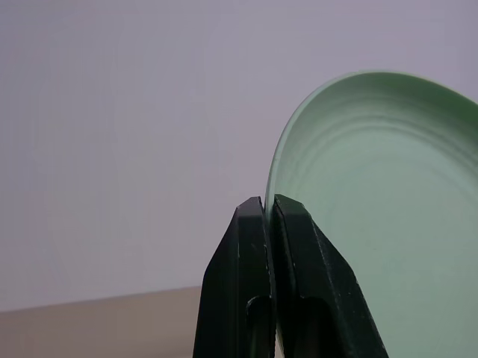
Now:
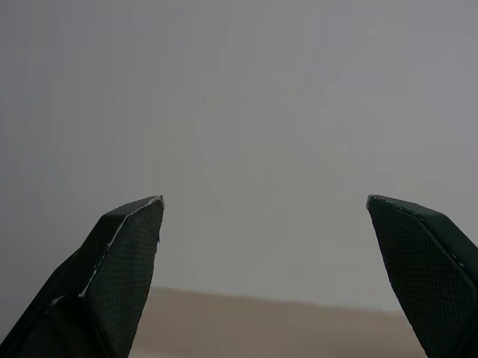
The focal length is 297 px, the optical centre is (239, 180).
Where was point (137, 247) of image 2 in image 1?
on the gripper
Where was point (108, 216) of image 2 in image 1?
on the gripper
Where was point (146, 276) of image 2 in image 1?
on the gripper
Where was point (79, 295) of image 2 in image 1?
on the gripper
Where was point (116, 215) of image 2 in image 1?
on the gripper
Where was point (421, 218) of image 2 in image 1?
on the gripper
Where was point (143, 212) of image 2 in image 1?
on the gripper
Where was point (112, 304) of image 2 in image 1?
on the gripper
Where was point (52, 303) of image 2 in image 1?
on the gripper
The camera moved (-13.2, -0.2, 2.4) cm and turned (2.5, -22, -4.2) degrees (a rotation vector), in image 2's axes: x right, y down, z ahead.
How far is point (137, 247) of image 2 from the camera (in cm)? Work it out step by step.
Same point in image 1: it moves with the camera, so can't triangulate
Estimated depth ≈ 7.8 cm
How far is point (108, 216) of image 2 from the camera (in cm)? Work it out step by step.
Same point in image 1: it moves with the camera, so can't triangulate
Estimated depth ≈ 7.3 cm
